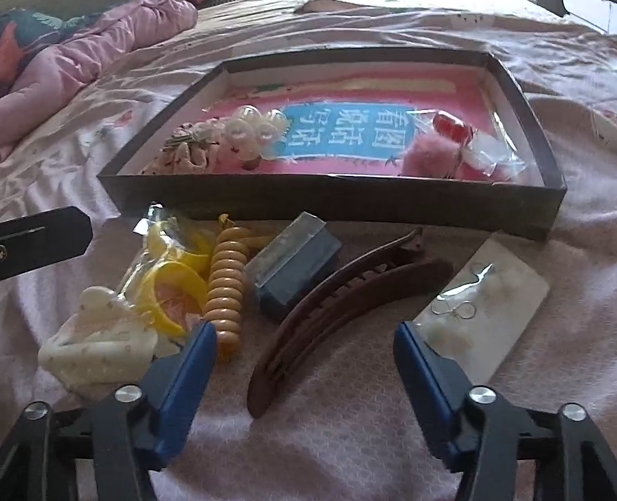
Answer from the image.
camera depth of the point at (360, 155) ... 229 mm.
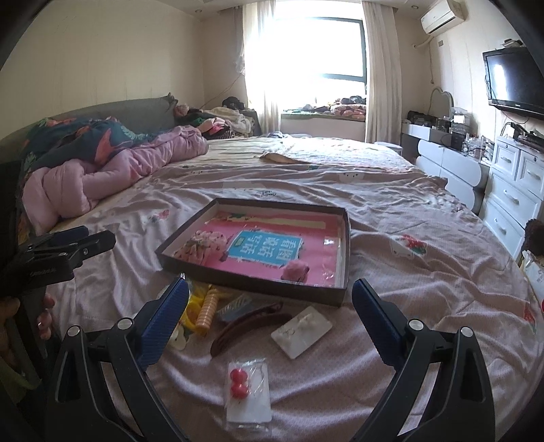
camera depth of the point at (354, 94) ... 2597 mm.
